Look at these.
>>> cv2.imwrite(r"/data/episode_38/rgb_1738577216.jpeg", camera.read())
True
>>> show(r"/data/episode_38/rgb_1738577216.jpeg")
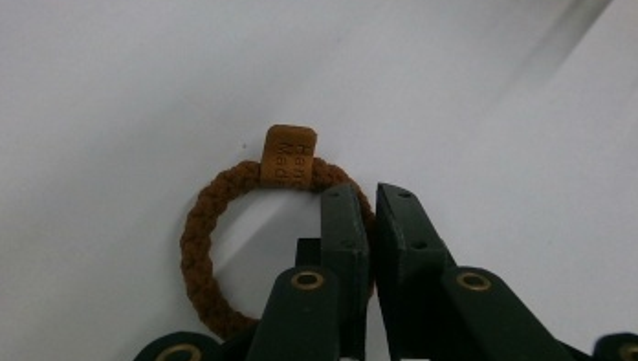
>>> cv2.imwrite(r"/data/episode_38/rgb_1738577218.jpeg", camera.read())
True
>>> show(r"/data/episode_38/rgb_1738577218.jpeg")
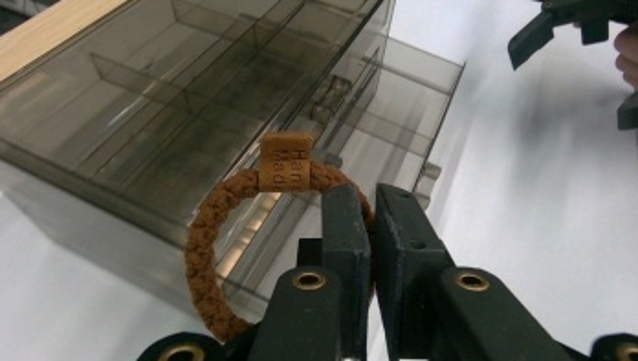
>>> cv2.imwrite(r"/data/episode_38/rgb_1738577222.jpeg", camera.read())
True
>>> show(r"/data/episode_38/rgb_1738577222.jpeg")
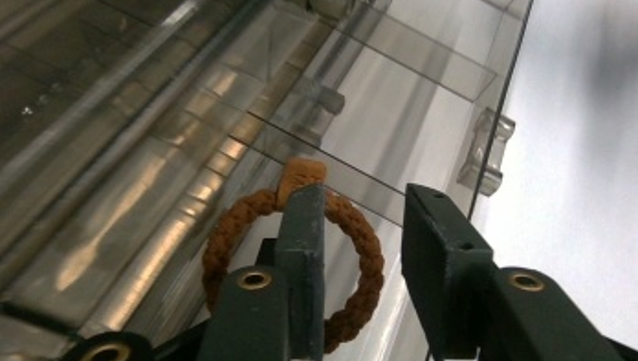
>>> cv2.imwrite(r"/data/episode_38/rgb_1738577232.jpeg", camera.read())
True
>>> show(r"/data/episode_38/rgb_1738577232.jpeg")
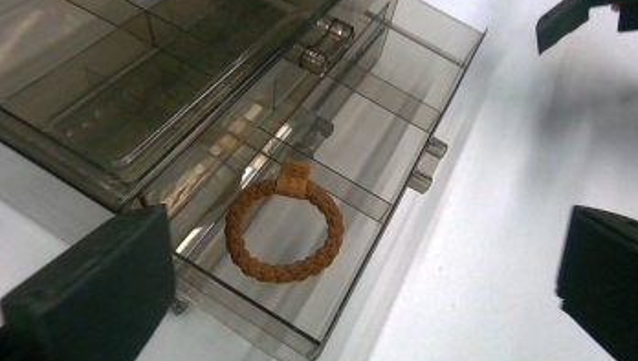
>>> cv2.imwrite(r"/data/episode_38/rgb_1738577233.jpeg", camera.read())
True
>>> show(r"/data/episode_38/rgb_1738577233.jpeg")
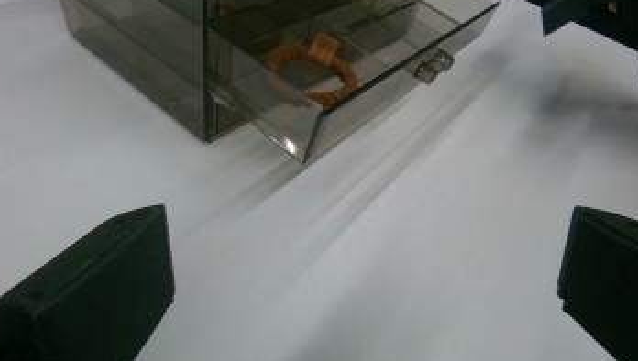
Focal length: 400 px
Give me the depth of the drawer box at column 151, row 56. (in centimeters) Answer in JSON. {"estimate_cm": 21.8}
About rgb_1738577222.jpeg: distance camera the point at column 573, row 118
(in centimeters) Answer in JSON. {"estimate_cm": 22.8}
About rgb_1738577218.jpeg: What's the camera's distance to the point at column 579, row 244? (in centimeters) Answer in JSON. {"estimate_cm": 27.7}
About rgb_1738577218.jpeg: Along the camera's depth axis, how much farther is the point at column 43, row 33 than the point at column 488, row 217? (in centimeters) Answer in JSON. {"estimate_cm": 10.5}
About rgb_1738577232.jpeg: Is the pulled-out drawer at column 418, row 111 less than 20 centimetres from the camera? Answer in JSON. {"estimate": false}
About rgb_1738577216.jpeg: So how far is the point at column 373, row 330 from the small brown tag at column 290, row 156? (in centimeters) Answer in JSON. {"estimate_cm": 4.6}
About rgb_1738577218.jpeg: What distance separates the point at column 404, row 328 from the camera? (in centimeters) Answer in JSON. {"estimate_cm": 7.9}
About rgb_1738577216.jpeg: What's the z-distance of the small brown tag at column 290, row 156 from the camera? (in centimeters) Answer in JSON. {"estimate_cm": 9.8}
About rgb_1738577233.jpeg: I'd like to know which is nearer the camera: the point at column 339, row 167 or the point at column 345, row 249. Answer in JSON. {"estimate": "point at column 345, row 249"}
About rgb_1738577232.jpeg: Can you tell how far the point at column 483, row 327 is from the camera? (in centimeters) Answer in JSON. {"estimate_cm": 21.1}
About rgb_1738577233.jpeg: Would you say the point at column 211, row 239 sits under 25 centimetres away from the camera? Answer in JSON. {"estimate": true}
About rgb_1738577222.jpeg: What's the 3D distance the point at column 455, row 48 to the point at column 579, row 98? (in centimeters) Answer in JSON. {"estimate_cm": 8.2}
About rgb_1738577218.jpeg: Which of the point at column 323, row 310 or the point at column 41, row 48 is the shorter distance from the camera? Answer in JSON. {"estimate": "point at column 323, row 310"}
